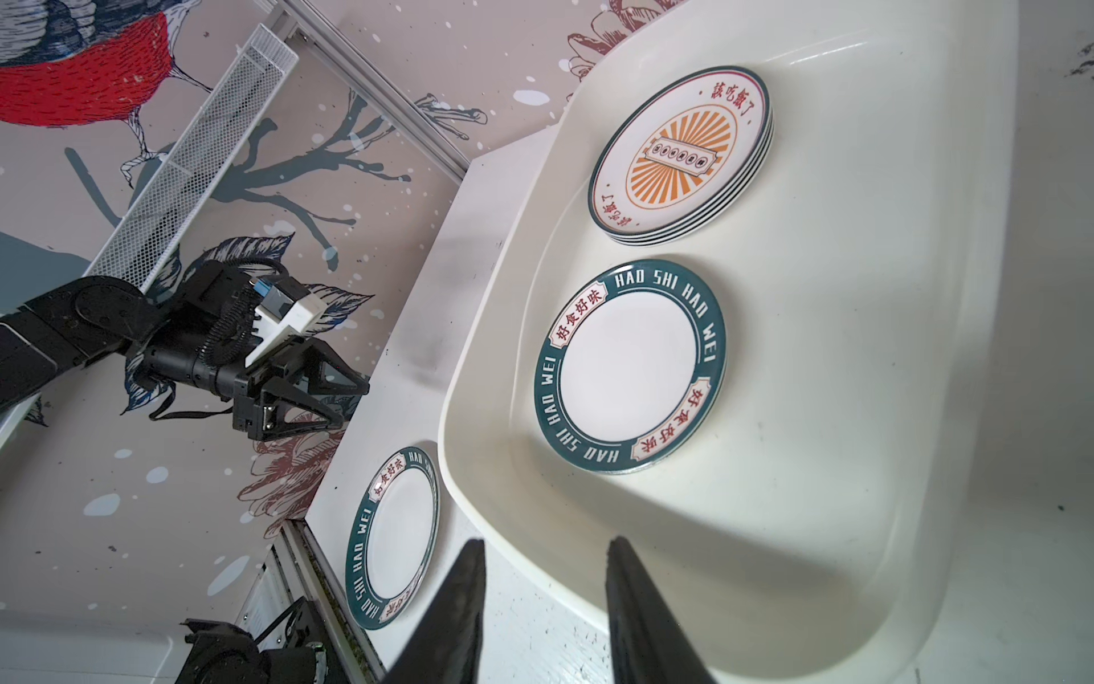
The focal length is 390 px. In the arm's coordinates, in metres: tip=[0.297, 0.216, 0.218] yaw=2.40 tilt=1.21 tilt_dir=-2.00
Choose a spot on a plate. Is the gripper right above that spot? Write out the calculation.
Plate: at (632, 354)
Spot straight below the gripper: (762, 598)
Offset right in the picture ≈ -0.050 m
Offset up in the picture ≈ 0.174 m
Picture right, in the arm's axes = (cos(yaw), sin(yaw)) = (cos(2.40), sin(2.40)) = (-0.737, 0.675)
Picture up, in the arm's axes = (-sin(yaw), cos(yaw)) = (-0.675, -0.737)
Move = offset right * picture right + offset up * picture up = -0.050 * (-0.737, 0.675) + 0.174 * (-0.675, -0.737) = (-0.081, -0.162) m
New position = tip + move = (0.297, 0.216) + (-0.081, -0.162) = (0.216, 0.054) m
Length of the move = sqrt((-0.081)^2 + (-0.162)^2) = 0.181 m
Lined up (within 0.02 m)? 0.181 >= 0.02, so no
